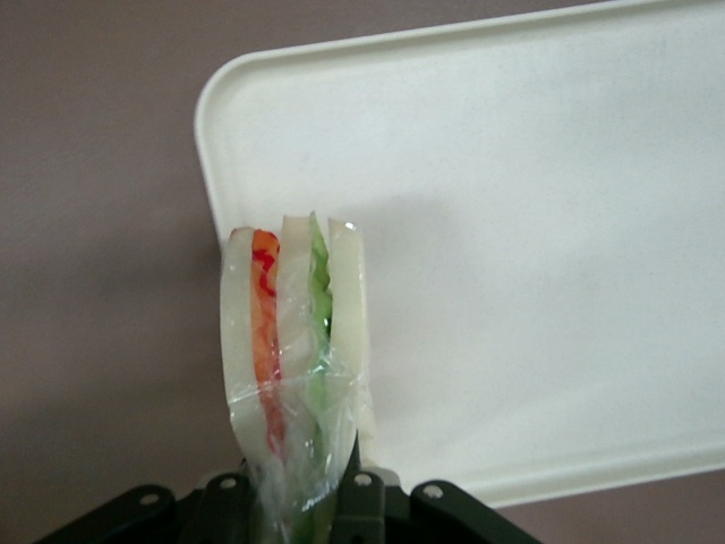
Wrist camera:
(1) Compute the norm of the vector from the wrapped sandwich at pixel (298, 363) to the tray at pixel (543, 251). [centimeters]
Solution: It comes to 17.0 cm.
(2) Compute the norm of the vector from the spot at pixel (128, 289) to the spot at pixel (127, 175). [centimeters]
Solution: It comes to 6.1 cm.
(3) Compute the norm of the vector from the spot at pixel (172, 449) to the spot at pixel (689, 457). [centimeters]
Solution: It comes to 32.3 cm.
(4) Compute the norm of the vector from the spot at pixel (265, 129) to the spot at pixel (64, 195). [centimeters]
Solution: It comes to 10.9 cm.
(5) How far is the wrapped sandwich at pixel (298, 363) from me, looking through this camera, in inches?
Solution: The camera is 5.0 in from the wrapped sandwich at pixel (298, 363).
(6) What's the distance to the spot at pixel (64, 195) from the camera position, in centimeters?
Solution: The depth is 22.3 cm.
